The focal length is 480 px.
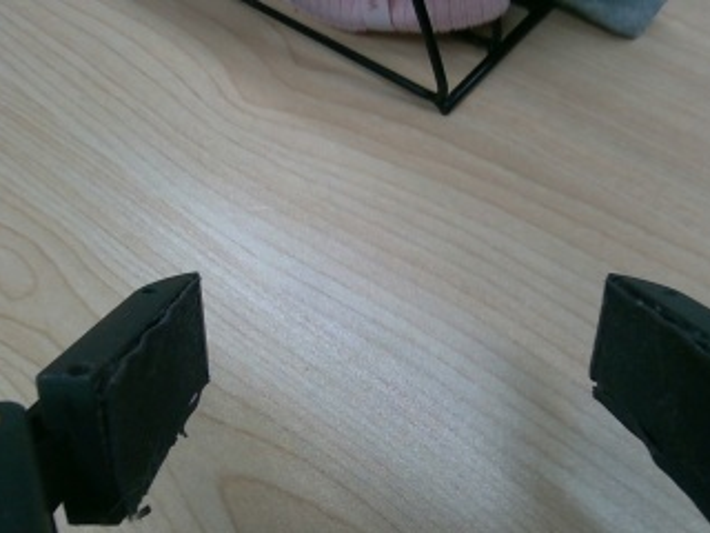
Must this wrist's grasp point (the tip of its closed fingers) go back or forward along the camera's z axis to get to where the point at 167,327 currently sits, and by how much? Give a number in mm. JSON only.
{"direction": "back", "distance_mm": 35}

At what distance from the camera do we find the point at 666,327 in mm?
74

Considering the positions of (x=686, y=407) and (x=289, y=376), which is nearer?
(x=686, y=407)

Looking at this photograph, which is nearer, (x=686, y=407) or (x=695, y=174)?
(x=686, y=407)

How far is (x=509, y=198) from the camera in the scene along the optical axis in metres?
0.146

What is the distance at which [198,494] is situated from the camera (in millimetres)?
113

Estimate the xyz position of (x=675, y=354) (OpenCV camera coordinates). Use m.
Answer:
(0.048, 0.013, 0.072)

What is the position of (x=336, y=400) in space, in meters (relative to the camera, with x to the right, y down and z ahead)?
(-0.005, 0.034, 0.121)

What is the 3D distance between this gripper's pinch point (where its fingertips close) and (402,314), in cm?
1.8

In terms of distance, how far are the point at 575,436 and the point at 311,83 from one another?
0.461 feet

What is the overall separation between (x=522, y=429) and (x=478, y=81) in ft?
0.386

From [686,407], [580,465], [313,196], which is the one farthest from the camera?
[313,196]

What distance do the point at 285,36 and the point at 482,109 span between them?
0.083m

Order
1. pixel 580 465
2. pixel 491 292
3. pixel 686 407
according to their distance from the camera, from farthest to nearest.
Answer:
pixel 491 292 > pixel 580 465 > pixel 686 407

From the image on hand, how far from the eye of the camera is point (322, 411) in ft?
0.393

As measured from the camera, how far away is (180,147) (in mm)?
164

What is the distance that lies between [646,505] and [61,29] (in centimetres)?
25.6

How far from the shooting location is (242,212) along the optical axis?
0.151 metres

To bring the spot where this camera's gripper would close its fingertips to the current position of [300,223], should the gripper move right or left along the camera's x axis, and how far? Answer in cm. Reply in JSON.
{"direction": "left", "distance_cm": 2.6}

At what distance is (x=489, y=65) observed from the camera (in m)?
0.171

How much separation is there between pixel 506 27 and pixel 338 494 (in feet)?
0.560

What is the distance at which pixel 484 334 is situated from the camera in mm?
125

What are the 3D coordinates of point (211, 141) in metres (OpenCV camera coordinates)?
(-0.049, -0.043, 0.165)

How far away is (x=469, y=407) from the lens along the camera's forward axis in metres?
0.117

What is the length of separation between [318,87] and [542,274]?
102mm

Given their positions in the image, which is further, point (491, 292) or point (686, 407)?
point (491, 292)

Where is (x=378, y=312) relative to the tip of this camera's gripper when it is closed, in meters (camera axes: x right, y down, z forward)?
(-0.003, 0.006, 0.019)
